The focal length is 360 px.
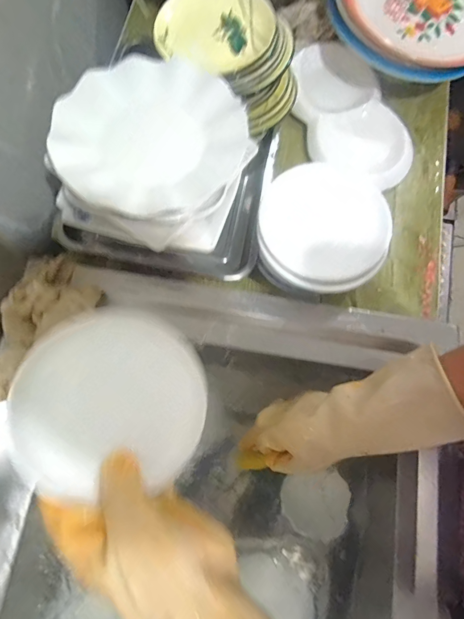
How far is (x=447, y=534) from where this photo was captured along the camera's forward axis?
1.299ft

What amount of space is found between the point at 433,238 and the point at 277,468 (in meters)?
0.431

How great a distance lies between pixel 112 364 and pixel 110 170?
8.93 inches

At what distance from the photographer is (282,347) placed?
17.91 inches

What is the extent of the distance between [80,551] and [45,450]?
0.073m

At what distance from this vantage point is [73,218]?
0.430 meters

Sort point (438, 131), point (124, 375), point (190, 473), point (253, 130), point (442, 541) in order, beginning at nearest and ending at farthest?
point (124, 375) → point (442, 541) → point (190, 473) → point (253, 130) → point (438, 131)

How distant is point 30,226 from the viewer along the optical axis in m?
0.524

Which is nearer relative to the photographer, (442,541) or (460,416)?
(460,416)

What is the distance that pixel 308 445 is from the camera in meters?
0.405

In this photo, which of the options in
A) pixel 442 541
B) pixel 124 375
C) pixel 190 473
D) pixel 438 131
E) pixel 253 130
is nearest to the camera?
pixel 124 375

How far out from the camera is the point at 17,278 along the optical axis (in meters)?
0.444

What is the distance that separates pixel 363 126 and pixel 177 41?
0.315m

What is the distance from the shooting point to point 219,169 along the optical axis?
16.51 inches

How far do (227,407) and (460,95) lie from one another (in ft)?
3.769

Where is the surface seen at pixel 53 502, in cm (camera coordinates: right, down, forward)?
(-12.3, 13.2, 24.4)

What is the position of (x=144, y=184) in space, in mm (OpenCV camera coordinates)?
(-97, -140, 398)

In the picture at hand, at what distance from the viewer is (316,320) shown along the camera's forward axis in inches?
17.98

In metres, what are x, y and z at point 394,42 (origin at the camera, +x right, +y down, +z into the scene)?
(0.253, -0.416, 0.554)

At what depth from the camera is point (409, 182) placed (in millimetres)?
593

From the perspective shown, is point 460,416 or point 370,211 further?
point 370,211

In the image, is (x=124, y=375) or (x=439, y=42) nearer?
(x=124, y=375)

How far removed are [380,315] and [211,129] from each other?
12.32 inches
